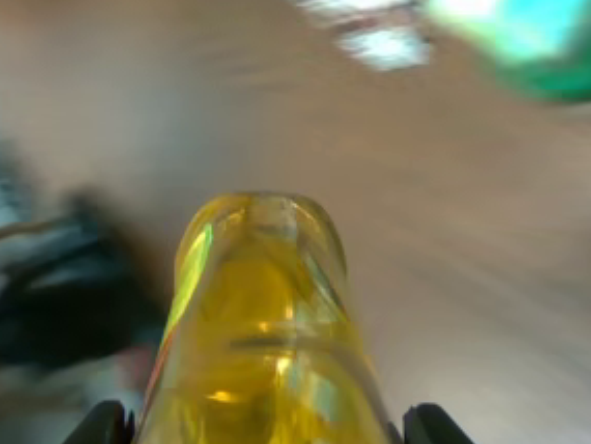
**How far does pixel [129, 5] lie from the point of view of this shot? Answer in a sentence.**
The depth is 23 inches.

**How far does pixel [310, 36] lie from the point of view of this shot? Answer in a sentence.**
The depth is 17 inches.

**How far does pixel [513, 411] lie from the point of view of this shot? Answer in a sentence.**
The depth is 14 inches.

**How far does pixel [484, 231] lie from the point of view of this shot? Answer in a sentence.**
The depth is 14 inches.

